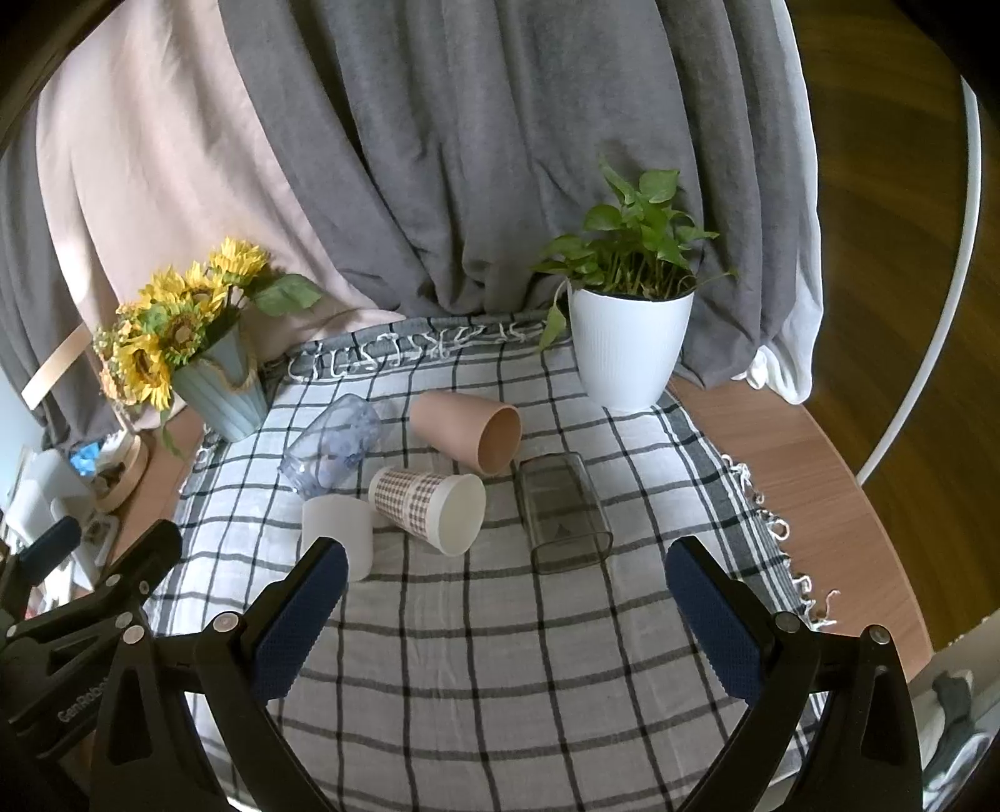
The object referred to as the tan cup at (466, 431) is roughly 12.2 cm long.
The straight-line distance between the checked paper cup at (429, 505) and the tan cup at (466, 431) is 8.6 cm.
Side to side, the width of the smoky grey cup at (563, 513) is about 7.6 cm.
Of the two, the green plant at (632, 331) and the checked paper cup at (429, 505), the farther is the green plant.
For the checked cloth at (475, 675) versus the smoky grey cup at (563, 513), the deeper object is the smoky grey cup.
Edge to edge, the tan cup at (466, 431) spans 6.6 cm.
